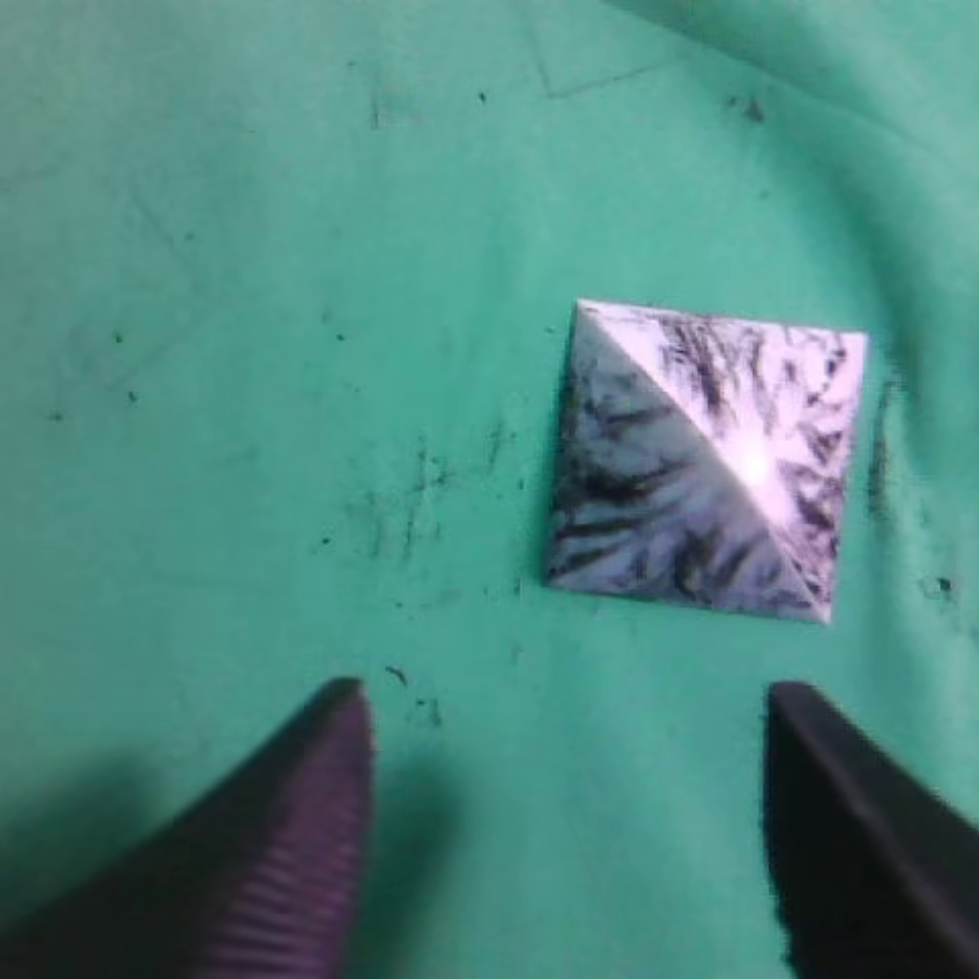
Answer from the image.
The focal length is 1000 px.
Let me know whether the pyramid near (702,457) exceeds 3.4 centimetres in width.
yes
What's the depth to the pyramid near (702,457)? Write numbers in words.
twenty-one centimetres
